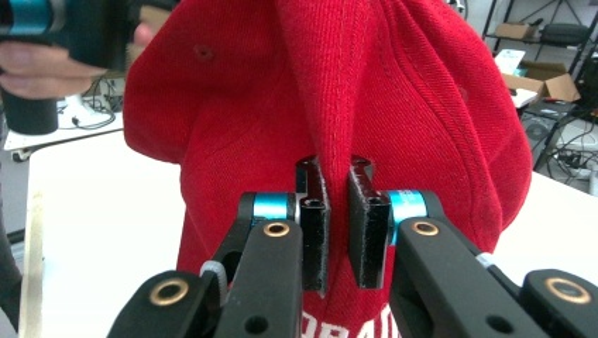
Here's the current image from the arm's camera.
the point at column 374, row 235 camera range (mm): 81
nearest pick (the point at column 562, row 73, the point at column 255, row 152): point at column 255, row 152
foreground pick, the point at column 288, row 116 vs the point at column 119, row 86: point at column 288, row 116
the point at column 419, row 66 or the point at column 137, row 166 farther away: point at column 137, row 166
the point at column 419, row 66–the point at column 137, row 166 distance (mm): 389
